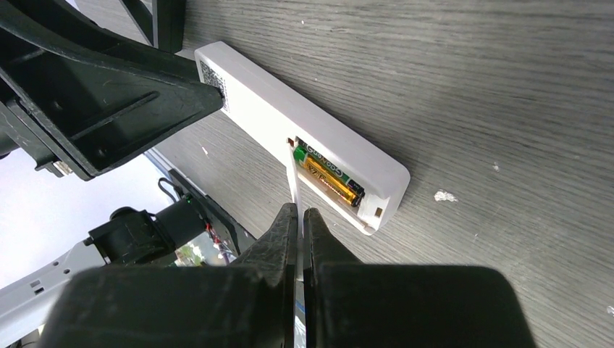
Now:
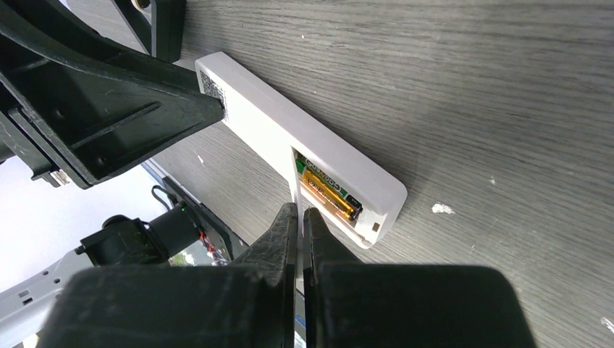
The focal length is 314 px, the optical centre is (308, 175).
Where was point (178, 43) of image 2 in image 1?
[180, 33]
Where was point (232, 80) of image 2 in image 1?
[232, 68]
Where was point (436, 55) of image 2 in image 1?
[437, 37]
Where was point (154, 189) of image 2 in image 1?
[160, 181]
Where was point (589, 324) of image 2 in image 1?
[595, 313]
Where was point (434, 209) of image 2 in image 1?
[437, 197]
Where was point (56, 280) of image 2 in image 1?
[66, 271]
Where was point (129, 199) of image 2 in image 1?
[135, 191]
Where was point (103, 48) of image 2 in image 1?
[101, 38]
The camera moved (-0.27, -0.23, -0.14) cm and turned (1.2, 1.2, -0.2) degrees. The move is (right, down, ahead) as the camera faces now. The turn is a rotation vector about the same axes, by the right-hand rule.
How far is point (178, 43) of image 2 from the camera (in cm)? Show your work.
Same point in image 1: (180, 33)
Lens distortion: small
Corrected for the turn = (180, 33) rotated by (-1.2, -1.2, 0.2) degrees = (174, 39)
Parallax in x = 174 - 178 = -4 px, too small to triangulate
Depth by eye ~ 23.5 cm
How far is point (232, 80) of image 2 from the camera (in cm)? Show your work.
Same point in image 1: (232, 68)
Lens distortion: small
Corrected for the turn = (232, 68) rotated by (-1.2, -1.2, 0.2) degrees = (226, 74)
Parallax in x = 226 - 232 = -6 px, too small to triangulate
Depth by eye ~ 17.5 cm
